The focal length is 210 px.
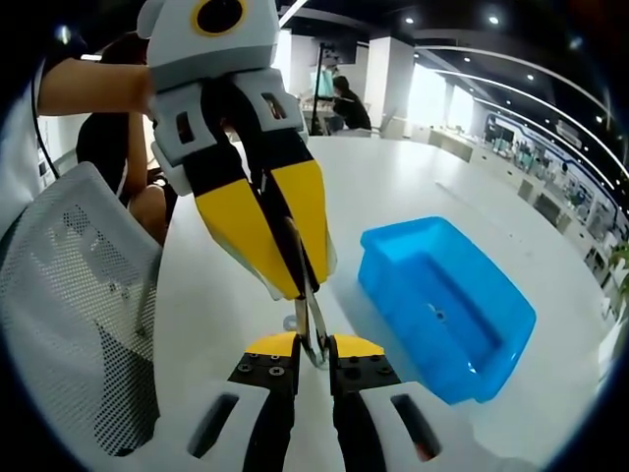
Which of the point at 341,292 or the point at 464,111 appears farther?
the point at 464,111

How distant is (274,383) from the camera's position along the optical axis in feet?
0.20

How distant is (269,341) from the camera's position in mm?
92

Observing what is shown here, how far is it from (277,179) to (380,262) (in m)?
0.11

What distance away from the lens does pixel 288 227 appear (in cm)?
7.4

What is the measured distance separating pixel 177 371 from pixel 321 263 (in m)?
0.15

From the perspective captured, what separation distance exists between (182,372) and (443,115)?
5.52 metres

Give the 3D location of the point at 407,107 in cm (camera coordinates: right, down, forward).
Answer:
(185.8, -271.2, 330.1)

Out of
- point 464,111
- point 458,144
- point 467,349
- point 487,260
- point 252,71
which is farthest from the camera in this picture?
point 464,111

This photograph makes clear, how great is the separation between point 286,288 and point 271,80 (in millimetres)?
113

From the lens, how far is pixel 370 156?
0.55 m

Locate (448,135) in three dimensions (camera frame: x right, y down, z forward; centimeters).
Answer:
(184.4, -147.1, 218.6)

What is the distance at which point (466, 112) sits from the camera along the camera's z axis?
11.433ft

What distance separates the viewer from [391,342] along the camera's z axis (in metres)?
0.15

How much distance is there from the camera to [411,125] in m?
2.72

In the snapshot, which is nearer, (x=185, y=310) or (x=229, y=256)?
(x=185, y=310)

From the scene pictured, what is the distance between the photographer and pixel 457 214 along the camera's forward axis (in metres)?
0.33

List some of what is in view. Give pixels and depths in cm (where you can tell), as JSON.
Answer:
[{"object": "loose washer", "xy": [293, 323]}, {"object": "mesh chair", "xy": [70, 294]}, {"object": "container", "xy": [448, 304], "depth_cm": 17.6}]
